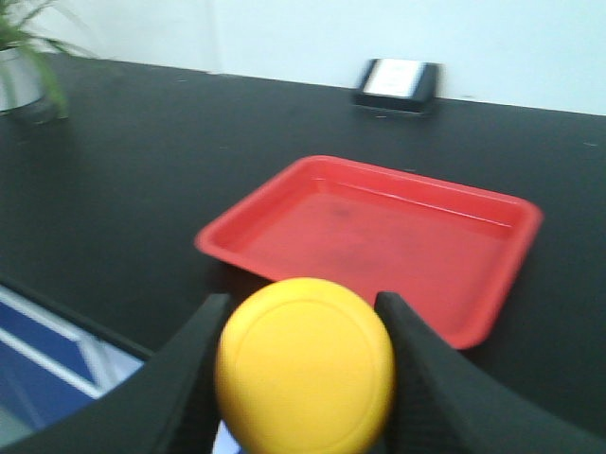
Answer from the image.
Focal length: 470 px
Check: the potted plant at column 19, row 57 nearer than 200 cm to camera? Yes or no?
Yes

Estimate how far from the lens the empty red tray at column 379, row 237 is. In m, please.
0.568 m from the camera.

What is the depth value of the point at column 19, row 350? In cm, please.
Estimated at 79.1 cm.

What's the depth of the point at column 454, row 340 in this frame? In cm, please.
Maybe 39.0 cm.

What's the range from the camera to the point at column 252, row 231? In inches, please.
The depth is 23.7 in.

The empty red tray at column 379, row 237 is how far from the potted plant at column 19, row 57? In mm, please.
Straight line: 938 mm.

